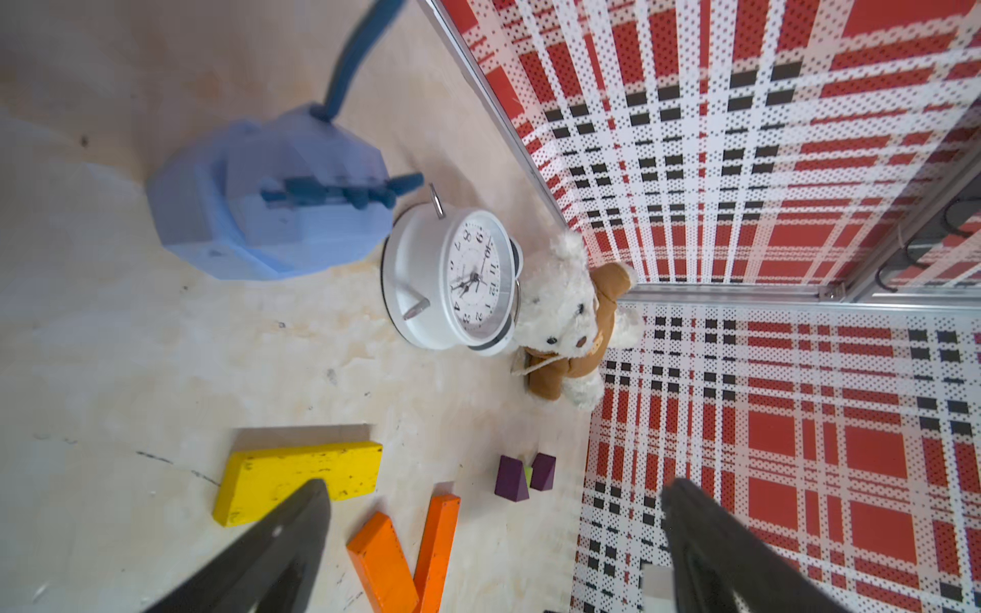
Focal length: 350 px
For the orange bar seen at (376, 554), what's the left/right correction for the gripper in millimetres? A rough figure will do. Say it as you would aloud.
Eighty-three millimetres to the left.

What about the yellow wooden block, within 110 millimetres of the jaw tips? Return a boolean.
False

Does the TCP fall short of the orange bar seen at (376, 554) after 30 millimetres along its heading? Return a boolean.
True

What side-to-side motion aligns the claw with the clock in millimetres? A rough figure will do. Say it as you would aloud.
Thirty-one millimetres to the left.

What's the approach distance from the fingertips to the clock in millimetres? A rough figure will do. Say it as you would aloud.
One hundred seventy-six millimetres.

